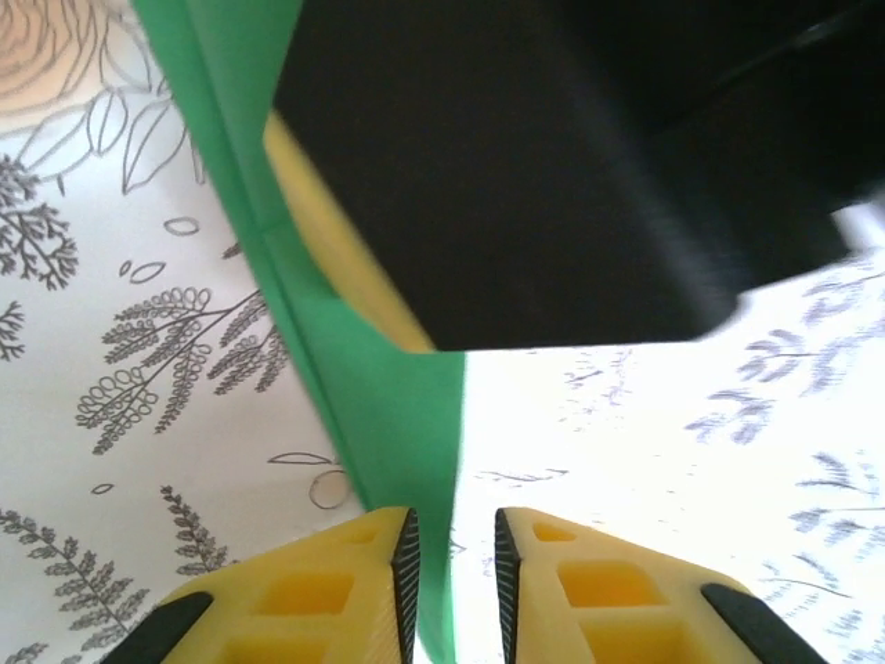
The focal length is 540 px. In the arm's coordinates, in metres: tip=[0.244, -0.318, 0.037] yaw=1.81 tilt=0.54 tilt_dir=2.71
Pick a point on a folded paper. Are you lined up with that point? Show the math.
Folded paper: at (379, 415)
Where the gripper would land: (418, 490)
Error right in the image ≈ -0.009 m
Error up in the image ≈ 0.017 m
Image right, in the arm's axes = (cos(yaw), sin(yaw)) = (cos(1.81), sin(1.81)) = (-0.237, 0.972)
Image up, in the arm's axes = (-sin(yaw), cos(yaw)) = (-0.972, -0.237)
Move = error right × image right + error up × image up = -0.009 × (-0.237, 0.972) + 0.017 × (-0.972, -0.237) = (-0.014, -0.013) m
Goal = tip + move = (0.244, -0.318) + (-0.014, -0.013) = (0.230, -0.331) m
Distance to move = √((-0.014)² + (-0.013)²) = 0.019 m
Lined up (within 0.02 m)? 0.019 < 0.02, so yes
